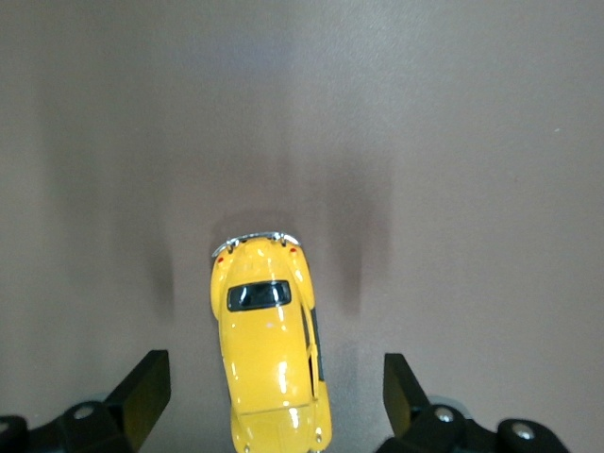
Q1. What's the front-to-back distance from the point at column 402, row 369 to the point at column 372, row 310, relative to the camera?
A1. 54 millimetres

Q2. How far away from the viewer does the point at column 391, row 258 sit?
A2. 183 millimetres

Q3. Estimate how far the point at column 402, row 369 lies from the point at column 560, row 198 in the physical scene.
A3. 128 millimetres

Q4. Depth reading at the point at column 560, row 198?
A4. 185 millimetres

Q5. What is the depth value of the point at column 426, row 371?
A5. 191 millimetres

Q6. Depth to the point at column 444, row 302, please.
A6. 187 millimetres

